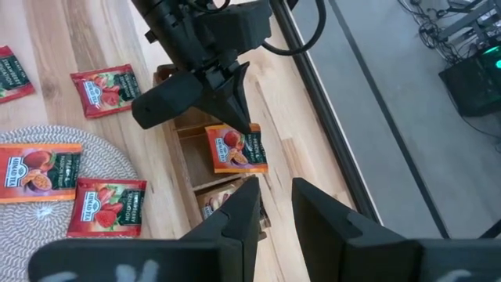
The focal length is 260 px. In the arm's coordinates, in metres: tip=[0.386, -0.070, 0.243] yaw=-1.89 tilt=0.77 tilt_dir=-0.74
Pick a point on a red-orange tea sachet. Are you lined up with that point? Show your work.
Red-orange tea sachet: at (106, 86)
Going straight down, the gripper lands at: (190, 213)
Offset right in the image ≈ -0.122 m
Offset up in the image ≈ 0.163 m
Image right, in the arm's axes = (cos(yaw), sin(yaw)) = (cos(-1.89), sin(-1.89)) = (-0.314, -0.949)
Image up, in the arm's axes = (-sin(yaw), cos(yaw)) = (0.949, -0.314)
Move = offset right * image right + offset up * image up = -0.122 * (-0.314, -0.949) + 0.163 * (0.949, -0.314) = (0.193, 0.065) m
Target = tip + move = (0.386, -0.070) + (0.193, 0.065) = (0.579, -0.005) m
Distance to move = sqrt(0.193^2 + 0.065^2) = 0.204 m
Lined up (within 0.02 m)? 0.204 >= 0.02, so no
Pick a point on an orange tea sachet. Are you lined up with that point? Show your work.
Orange tea sachet: at (39, 165)
Going straight down, the gripper lands at: (190, 213)
Offset right in the image ≈ -0.168 m
Offset up in the image ≈ 0.047 m
Image right, in the arm's axes = (cos(yaw), sin(yaw)) = (cos(-1.89), sin(-1.89)) = (-0.314, -0.949)
Image up, in the arm's axes = (-sin(yaw), cos(yaw)) = (0.949, -0.314)
Move = offset right * image right + offset up * image up = -0.168 * (-0.314, -0.949) + 0.047 * (0.949, -0.314) = (0.097, 0.145) m
Target = tip + move = (0.386, -0.070) + (0.097, 0.145) = (0.483, 0.075) m
Distance to move = sqrt(0.097^2 + 0.145^2) = 0.174 m
Lined up (within 0.02 m)? 0.174 >= 0.02, so no
